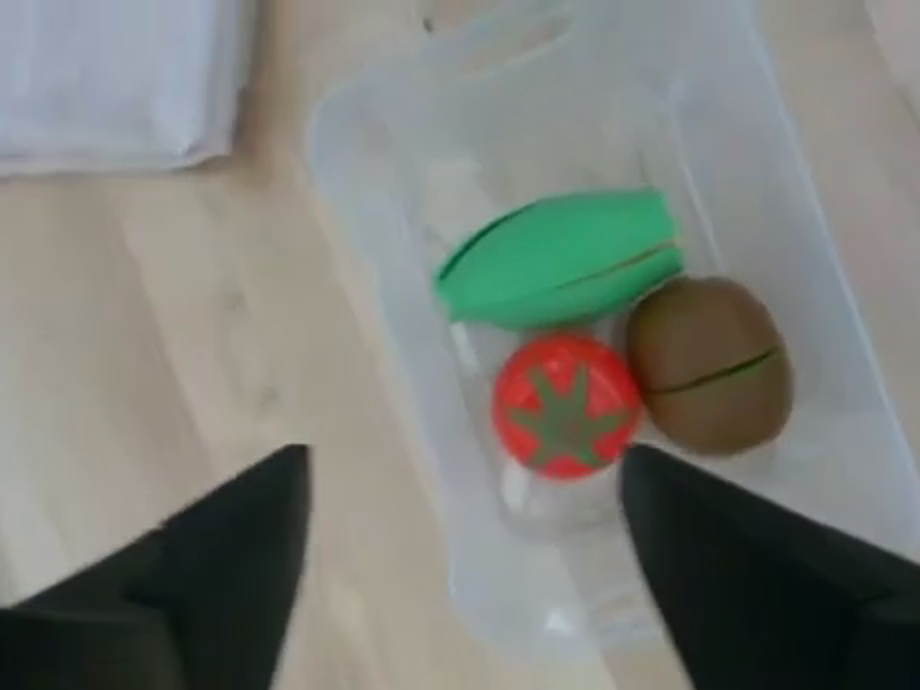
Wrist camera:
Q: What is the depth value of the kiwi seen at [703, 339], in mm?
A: 212mm
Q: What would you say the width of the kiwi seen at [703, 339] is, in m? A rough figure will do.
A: 0.05m
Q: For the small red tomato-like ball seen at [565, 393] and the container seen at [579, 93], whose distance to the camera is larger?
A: the container
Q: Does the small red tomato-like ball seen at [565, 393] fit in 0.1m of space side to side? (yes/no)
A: yes
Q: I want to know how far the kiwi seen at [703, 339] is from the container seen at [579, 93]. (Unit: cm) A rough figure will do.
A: 12cm
